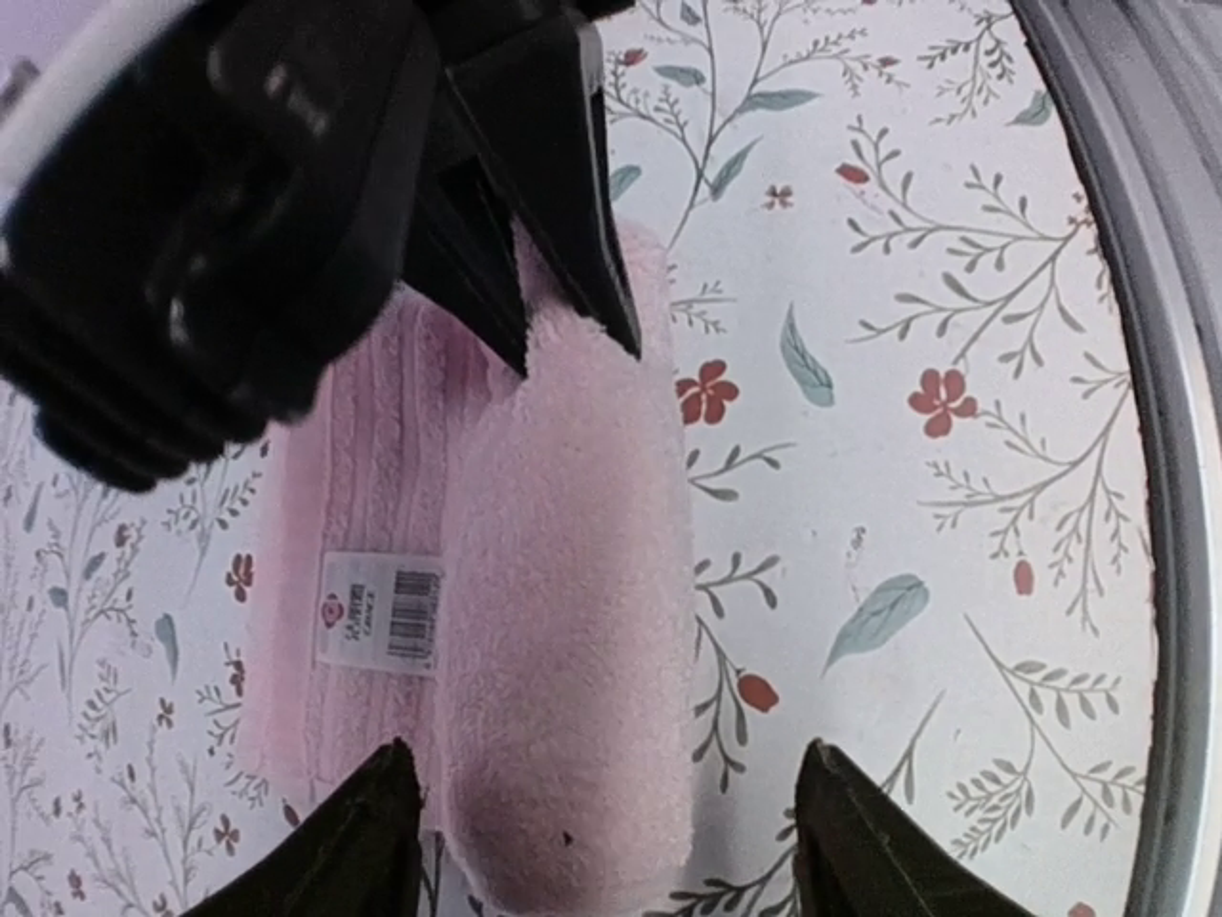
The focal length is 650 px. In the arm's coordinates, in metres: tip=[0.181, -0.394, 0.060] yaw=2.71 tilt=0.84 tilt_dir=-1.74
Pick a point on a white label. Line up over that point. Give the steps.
White label: at (375, 621)
Where the gripper would land: (610, 777)
Offset right in the image ≈ -0.077 m
Offset up in the image ≈ 0.029 m
Image right, in the arm's axes = (cos(yaw), sin(yaw)) = (cos(2.71), sin(2.71)) = (-0.908, 0.418)
Image up, in the arm's axes = (-sin(yaw), cos(yaw)) = (-0.418, -0.908)
Move = offset right × image right + offset up × image up = -0.077 × (-0.908, 0.418) + 0.029 × (-0.418, -0.908) = (0.058, -0.059) m
New position = tip + move = (0.181, -0.394) + (0.058, -0.059) = (0.239, -0.453) m
Length of the move = √(0.058² + (-0.059)²) = 0.083 m
Already lined up (within 0.02 m)? 0.083 ≥ 0.02, so no
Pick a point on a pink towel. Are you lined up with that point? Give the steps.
Pink towel: at (541, 486)
Where the gripper would land: (610, 777)
Offset right in the image ≈ -0.014 m
Offset up in the image ≈ 0.051 m
Image right, in the arm's axes = (cos(yaw), sin(yaw)) = (cos(2.71), sin(2.71)) = (-0.908, 0.418)
Image up, in the arm's axes = (-sin(yaw), cos(yaw)) = (-0.418, -0.908)
Move = offset right × image right + offset up × image up = -0.014 × (-0.908, 0.418) + 0.051 × (-0.418, -0.908) = (-0.009, -0.052) m
New position = tip + move = (0.181, -0.394) + (-0.009, -0.052) = (0.172, -0.446) m
Length of the move = √((-0.009)² + (-0.052)²) = 0.053 m
Lined up (within 0.02 m)? 0.053 ≥ 0.02, so no
